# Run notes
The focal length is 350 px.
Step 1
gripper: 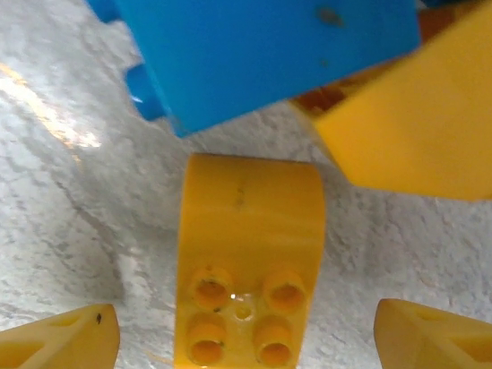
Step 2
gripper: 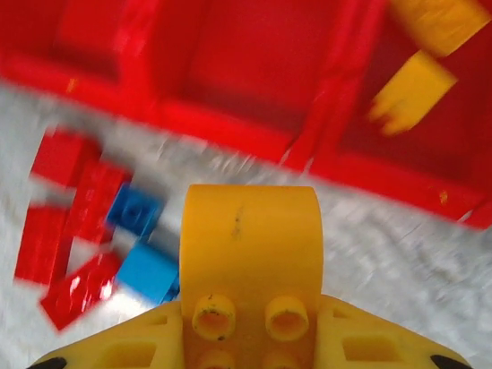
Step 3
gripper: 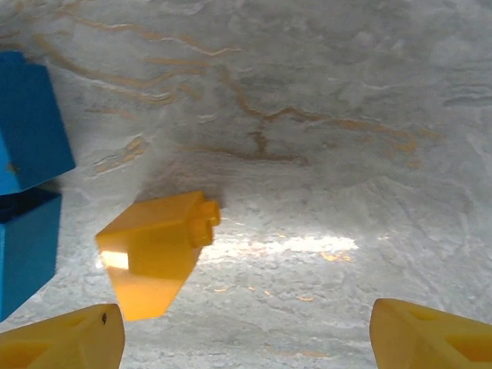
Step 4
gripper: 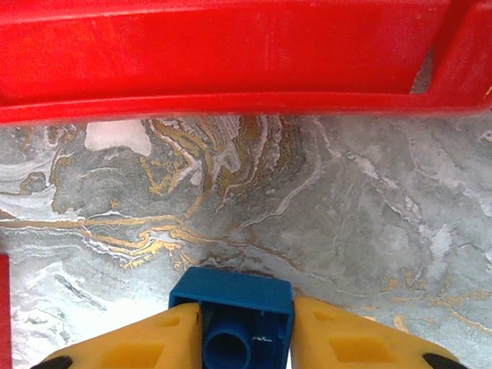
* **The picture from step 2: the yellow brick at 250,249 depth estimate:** 78 millimetres
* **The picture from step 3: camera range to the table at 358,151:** 124 millimetres
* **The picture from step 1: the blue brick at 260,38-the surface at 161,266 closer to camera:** the blue brick at 260,38
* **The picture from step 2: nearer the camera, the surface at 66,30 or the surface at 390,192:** the surface at 390,192
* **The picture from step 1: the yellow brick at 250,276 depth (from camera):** 78 millimetres
